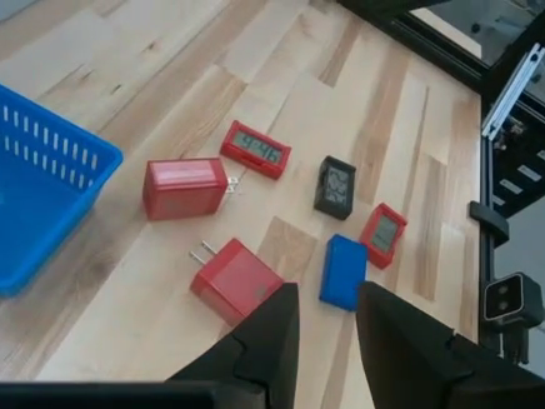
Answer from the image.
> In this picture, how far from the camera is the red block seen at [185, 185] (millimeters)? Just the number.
296
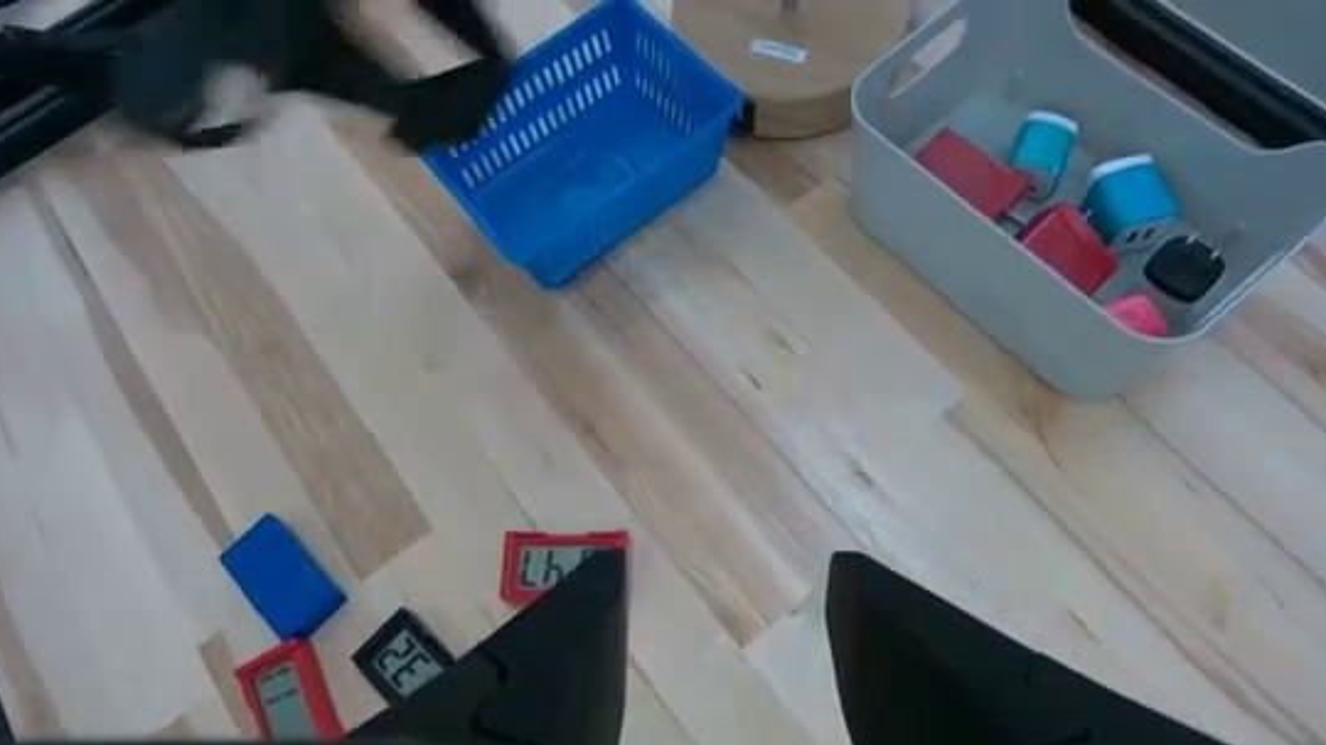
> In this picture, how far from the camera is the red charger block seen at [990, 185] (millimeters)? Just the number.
416
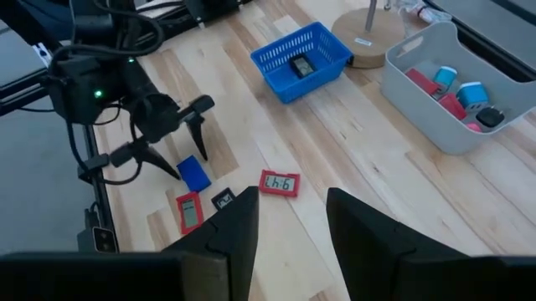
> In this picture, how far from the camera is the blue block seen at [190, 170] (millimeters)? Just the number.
463
